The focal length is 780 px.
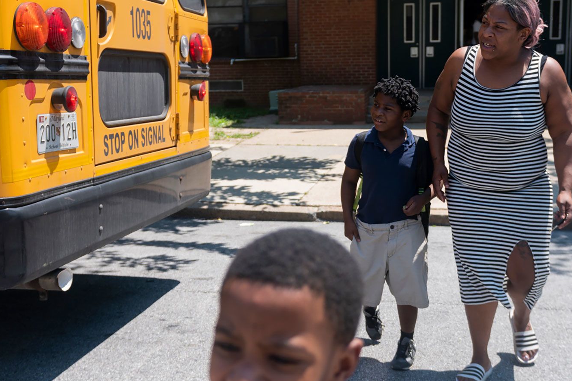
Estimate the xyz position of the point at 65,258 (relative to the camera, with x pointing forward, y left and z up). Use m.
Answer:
(3.84, 1.06, -0.33)

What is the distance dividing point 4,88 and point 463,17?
1617cm

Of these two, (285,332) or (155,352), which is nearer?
(285,332)

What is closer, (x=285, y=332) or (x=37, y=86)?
(x=285, y=332)

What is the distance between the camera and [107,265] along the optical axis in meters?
6.39

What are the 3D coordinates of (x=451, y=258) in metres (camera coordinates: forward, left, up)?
(6.60, -1.40, -0.57)

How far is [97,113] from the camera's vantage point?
419cm

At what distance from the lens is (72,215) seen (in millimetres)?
3879

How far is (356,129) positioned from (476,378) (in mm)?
11233

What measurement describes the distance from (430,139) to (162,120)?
186 cm

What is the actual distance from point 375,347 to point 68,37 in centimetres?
239

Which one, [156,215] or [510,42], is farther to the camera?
[156,215]

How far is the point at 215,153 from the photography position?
12.0 metres

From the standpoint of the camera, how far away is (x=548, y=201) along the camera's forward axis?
3818 millimetres

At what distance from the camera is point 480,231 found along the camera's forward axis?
3844 mm

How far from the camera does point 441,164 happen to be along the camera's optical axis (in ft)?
12.7

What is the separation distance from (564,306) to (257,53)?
15.1 m

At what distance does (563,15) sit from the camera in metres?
17.9

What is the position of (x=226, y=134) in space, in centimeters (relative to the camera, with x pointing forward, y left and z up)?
(1427, 108, 101)

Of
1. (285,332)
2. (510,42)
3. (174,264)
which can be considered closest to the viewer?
(285,332)

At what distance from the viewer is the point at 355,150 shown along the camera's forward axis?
4.09 meters

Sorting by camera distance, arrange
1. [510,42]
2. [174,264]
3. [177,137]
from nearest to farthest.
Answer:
[510,42]
[177,137]
[174,264]

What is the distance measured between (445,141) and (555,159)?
58cm
